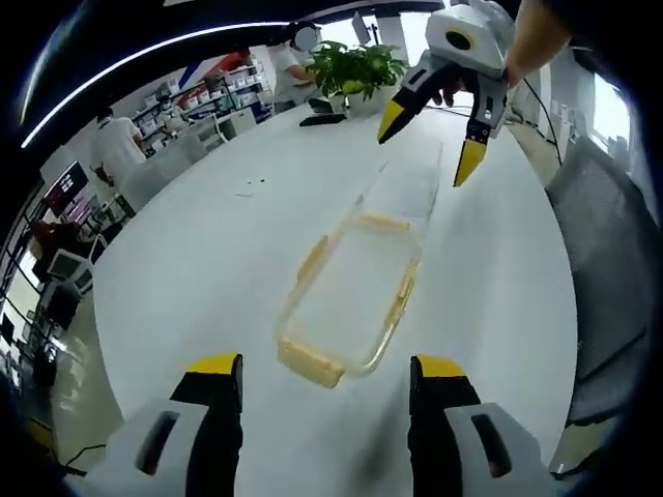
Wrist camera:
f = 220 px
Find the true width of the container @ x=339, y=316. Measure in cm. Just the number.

10.7

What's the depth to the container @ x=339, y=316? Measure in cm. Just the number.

20.4

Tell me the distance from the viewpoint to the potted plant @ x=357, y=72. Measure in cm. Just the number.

54.0

